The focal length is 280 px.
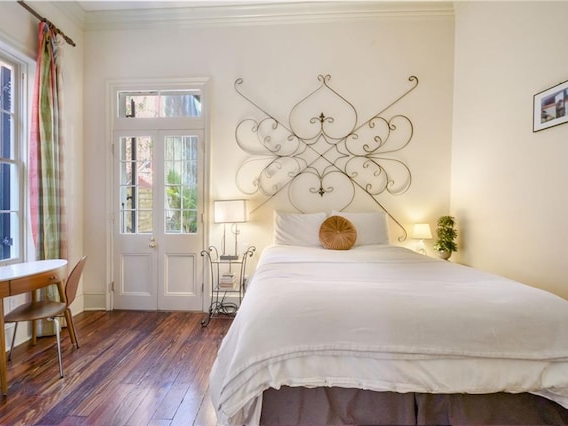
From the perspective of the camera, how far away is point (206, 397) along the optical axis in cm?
170

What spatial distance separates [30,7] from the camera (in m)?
2.40

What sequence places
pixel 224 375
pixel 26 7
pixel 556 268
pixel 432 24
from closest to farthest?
pixel 224 375 < pixel 556 268 < pixel 26 7 < pixel 432 24

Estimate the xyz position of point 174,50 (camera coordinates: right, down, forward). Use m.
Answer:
(-1.26, -1.86, 3.16)

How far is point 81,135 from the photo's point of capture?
3129 millimetres

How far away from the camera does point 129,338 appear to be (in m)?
2.46

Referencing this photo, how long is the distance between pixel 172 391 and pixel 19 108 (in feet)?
8.95

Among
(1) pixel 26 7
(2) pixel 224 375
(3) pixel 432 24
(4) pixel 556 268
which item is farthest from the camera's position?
(3) pixel 432 24

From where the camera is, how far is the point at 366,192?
127 inches

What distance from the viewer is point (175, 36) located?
10.4ft

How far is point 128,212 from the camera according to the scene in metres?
3.19

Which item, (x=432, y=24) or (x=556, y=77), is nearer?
(x=556, y=77)

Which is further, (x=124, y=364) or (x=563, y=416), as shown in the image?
(x=124, y=364)

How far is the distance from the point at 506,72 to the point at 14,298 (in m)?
4.61

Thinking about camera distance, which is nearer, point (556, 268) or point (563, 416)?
point (563, 416)

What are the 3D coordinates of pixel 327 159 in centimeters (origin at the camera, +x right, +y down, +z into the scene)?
(49, -61, 321)

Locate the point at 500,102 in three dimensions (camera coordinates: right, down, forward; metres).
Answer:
(1.91, -0.98, 2.54)

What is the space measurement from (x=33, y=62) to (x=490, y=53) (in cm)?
418

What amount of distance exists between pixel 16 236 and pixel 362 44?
12.9 feet

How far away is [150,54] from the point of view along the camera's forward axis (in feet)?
10.4

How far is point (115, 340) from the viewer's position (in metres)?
2.41

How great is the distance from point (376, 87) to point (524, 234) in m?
2.01

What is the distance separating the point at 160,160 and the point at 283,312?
2572 mm
